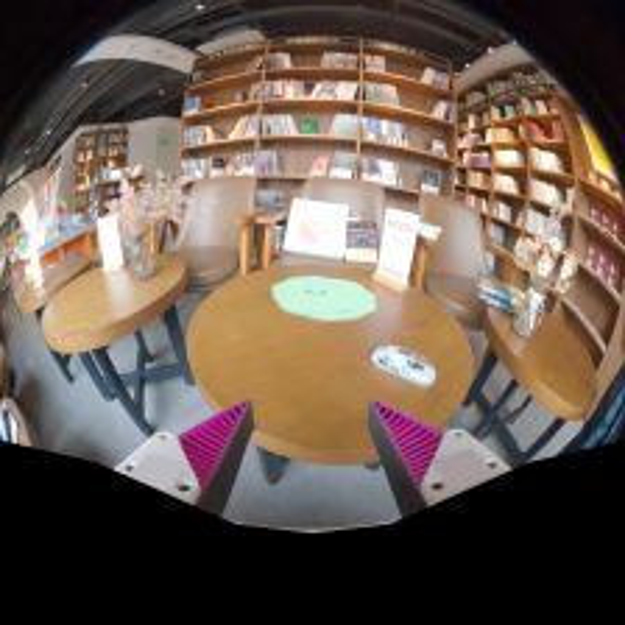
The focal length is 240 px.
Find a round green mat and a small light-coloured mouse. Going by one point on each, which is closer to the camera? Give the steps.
Round green mat: pixel (325, 299), depth: about 58.2 cm
Small light-coloured mouse: pixel (403, 364), depth: about 37.4 cm
Comparison: 37.4 < 58.2
Closer: small light-coloured mouse
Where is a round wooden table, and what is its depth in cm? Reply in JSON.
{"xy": [266, 350], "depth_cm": 41.4}
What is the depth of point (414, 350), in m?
0.437
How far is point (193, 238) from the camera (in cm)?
127.4
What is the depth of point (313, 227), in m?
1.185
